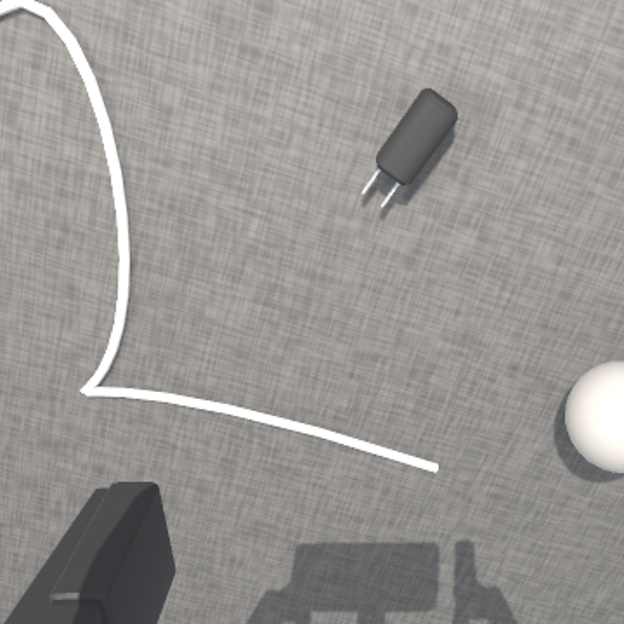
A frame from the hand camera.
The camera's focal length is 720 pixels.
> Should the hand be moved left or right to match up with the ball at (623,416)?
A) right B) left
A)
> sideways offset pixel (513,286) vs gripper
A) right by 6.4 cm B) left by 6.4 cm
A)
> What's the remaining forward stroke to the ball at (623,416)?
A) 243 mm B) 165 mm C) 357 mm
A)
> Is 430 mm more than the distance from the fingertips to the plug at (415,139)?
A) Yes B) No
A)
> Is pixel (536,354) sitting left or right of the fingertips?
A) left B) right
B)
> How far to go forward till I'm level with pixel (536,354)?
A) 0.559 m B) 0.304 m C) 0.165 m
B)
